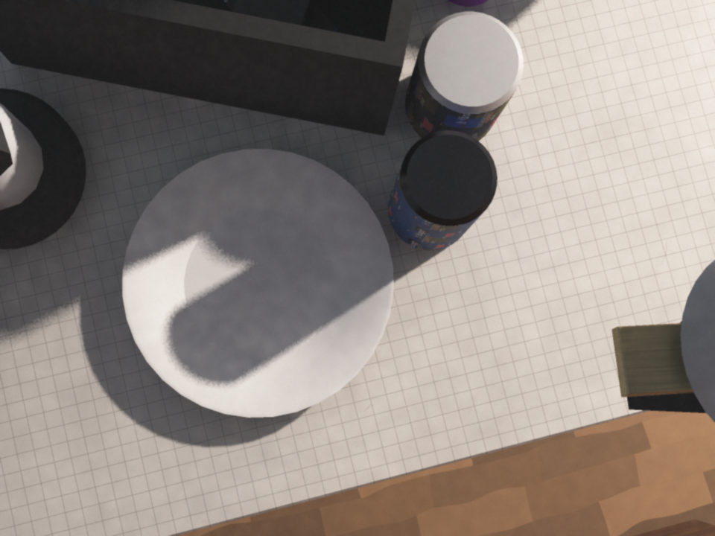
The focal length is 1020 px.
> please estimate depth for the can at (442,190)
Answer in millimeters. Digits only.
683
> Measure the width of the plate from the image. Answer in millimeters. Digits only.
204
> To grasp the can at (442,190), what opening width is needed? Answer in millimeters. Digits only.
64
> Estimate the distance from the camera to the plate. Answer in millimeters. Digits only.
788
